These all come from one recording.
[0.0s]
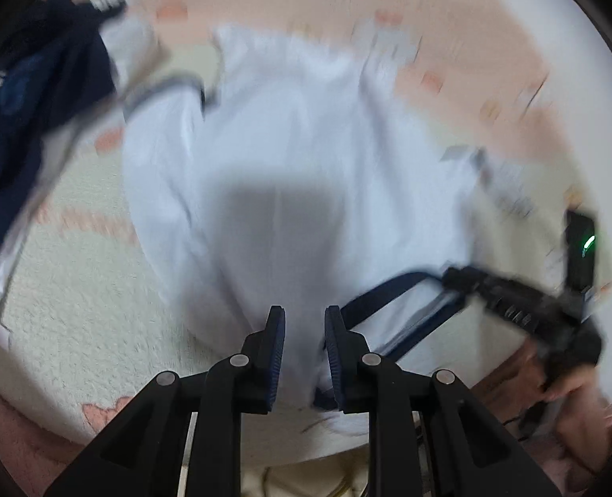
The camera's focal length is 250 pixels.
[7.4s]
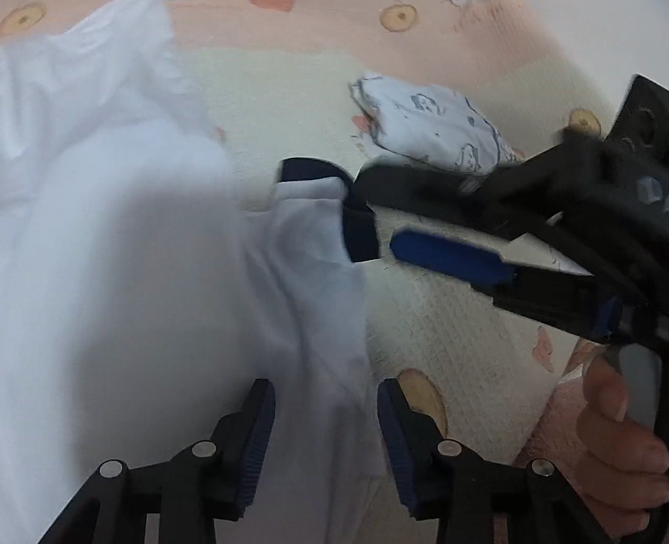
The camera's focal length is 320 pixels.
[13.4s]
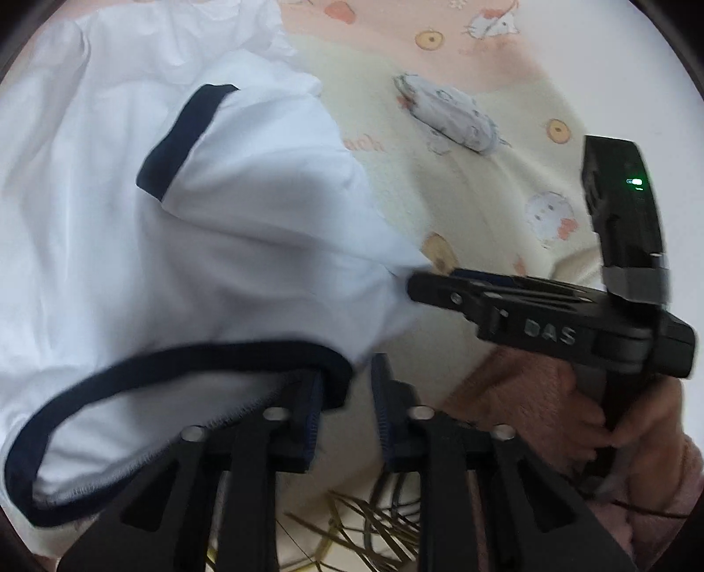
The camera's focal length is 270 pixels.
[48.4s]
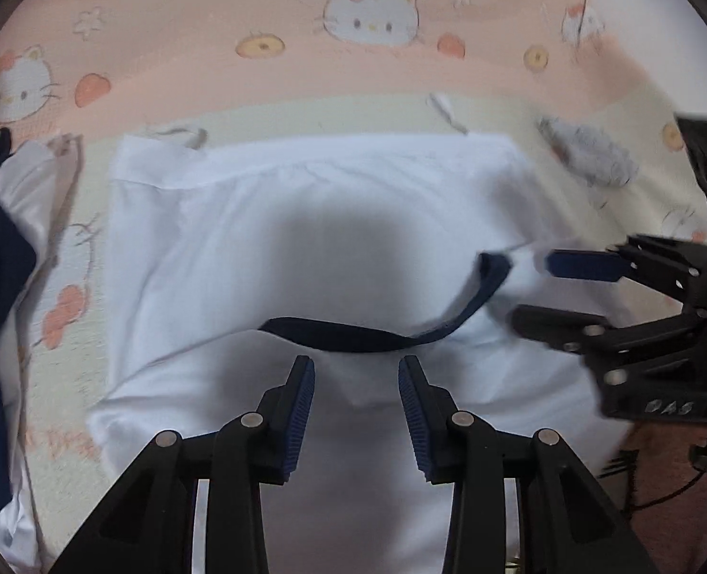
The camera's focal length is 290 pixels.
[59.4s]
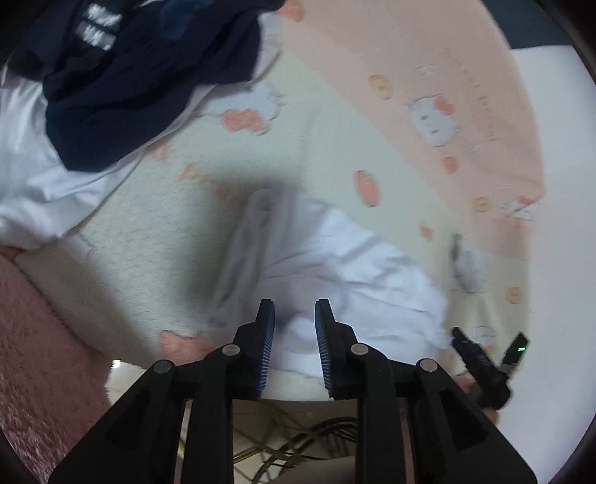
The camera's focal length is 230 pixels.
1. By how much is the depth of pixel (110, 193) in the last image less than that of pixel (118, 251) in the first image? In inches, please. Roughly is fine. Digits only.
1
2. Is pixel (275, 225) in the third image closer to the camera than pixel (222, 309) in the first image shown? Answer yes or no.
yes
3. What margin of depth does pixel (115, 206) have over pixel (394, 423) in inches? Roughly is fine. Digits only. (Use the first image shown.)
4
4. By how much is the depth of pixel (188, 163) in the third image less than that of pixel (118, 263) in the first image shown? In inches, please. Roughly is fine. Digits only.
2
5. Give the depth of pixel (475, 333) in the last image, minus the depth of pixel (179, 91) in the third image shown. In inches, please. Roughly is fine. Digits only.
16
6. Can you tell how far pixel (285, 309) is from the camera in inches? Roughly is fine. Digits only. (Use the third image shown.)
5
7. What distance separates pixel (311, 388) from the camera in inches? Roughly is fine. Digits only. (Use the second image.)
5
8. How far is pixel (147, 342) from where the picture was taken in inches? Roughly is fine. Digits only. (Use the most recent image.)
5
